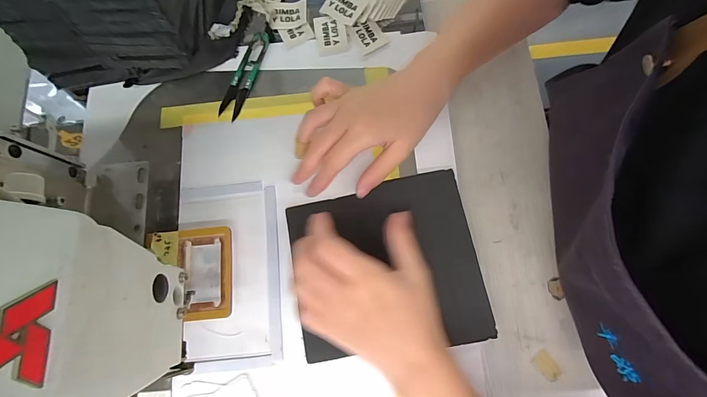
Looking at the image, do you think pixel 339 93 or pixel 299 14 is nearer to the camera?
pixel 339 93

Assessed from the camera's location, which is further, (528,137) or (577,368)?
(528,137)

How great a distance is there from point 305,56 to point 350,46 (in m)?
0.051

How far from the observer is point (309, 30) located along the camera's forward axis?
1.252 ft

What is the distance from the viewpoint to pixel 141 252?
0.666 ft

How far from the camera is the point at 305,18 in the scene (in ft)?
1.261

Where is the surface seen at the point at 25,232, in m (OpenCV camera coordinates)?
(-0.132, 0.014, 0.139)

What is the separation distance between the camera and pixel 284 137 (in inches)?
13.84

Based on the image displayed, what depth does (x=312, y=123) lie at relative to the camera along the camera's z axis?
0.996 ft

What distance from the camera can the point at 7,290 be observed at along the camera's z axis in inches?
4.96

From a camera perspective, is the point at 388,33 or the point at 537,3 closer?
the point at 537,3

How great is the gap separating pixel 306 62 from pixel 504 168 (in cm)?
23.8

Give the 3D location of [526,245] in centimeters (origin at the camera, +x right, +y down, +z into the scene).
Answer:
(16.8, 4.6, 33.1)

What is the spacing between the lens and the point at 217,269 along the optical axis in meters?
0.327

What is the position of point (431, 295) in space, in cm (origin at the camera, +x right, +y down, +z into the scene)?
(5.8, 7.3, 25.6)

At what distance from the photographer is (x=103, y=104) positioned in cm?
38.0

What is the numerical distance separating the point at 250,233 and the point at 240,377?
0.419ft

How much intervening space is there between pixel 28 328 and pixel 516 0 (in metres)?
0.404

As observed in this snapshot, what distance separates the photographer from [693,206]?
0.199m

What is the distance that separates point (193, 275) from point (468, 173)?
0.292m

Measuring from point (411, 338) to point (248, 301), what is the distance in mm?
162
